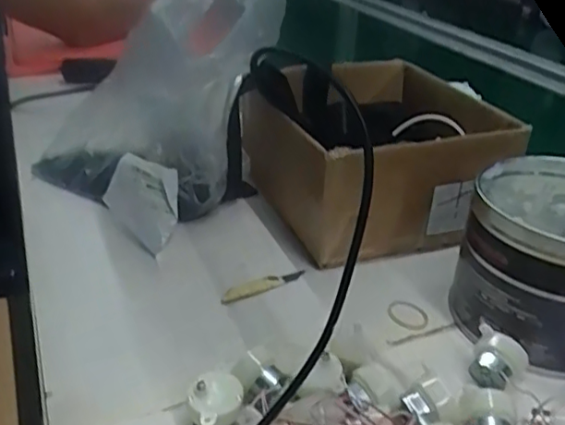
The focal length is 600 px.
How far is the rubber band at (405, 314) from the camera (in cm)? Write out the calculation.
Opposite edges: (388, 307), (427, 324)
True size: about 3.2 cm
Apparent size = sqrt((427 - 388)^2 + (324 - 307)^2) = 43 px
Distance = focal length * true size / apparent size = 600 * 3.2 / 43 = 44.7 cm
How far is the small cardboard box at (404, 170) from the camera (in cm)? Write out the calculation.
Opposite edges: (242, 147), (527, 147)
True size: about 27.1 cm
Apparent size = 527 - 242 = 285 px
Distance = focal length * true size / apparent size = 600 * 27.1 / 285 = 57.1 cm
